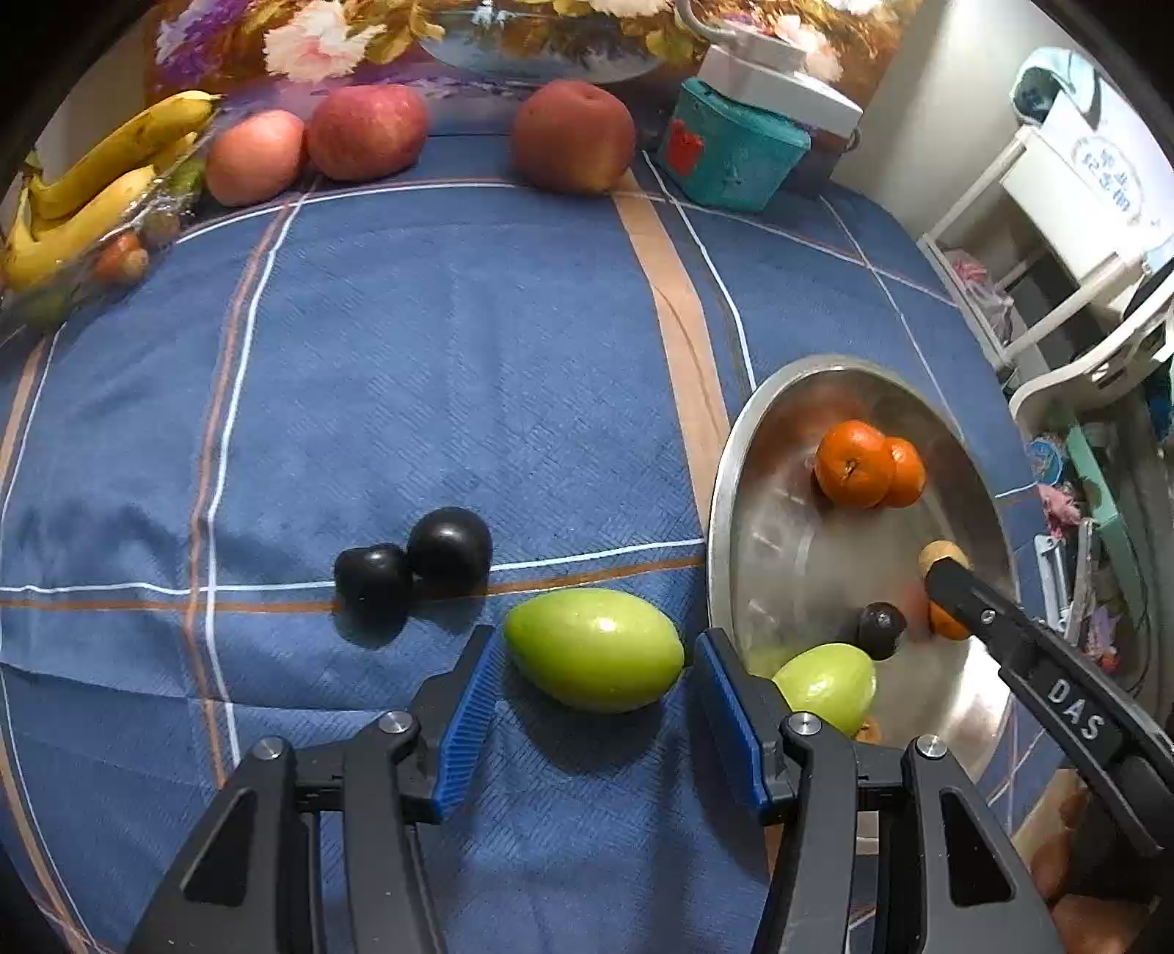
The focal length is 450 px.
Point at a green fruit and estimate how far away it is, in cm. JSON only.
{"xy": [601, 650], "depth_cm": 11.2}
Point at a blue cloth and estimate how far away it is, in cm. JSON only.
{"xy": [328, 369], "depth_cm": 15.4}
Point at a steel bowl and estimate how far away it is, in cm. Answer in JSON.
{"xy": [792, 564], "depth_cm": 18.2}
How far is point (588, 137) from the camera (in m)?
0.181
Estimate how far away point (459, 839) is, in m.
0.117
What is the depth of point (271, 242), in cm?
16.2
